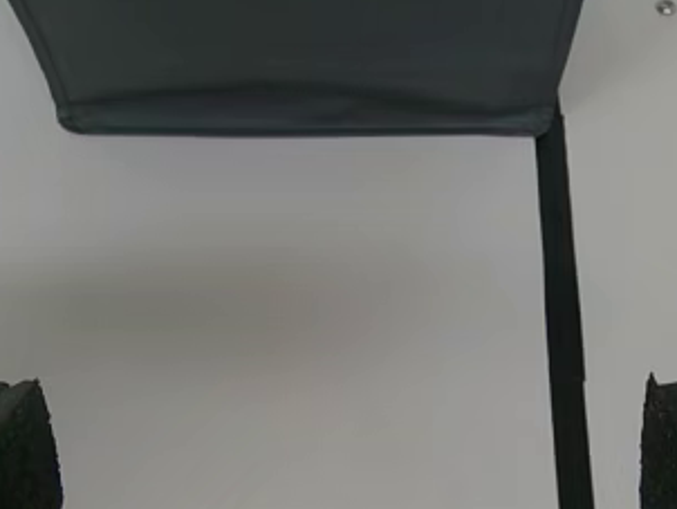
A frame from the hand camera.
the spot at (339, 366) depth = 46.6cm
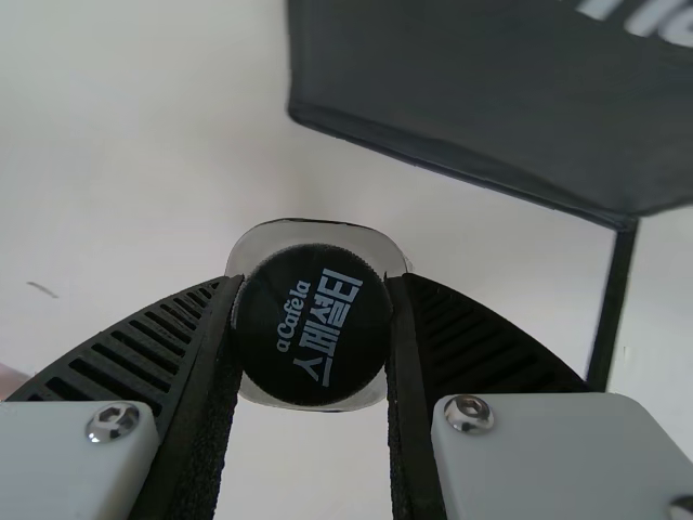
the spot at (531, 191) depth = 33.1cm
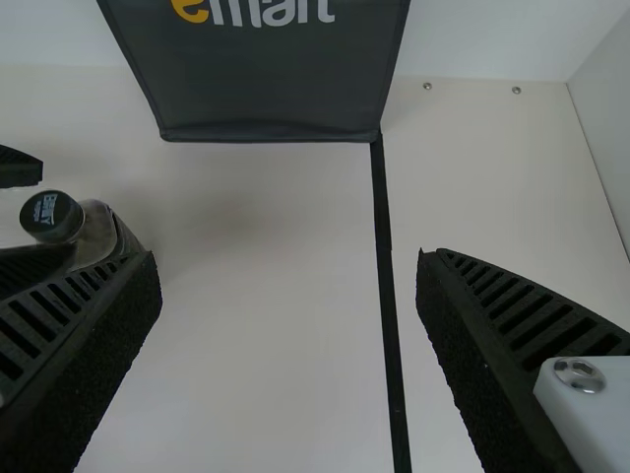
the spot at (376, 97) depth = 46.6cm
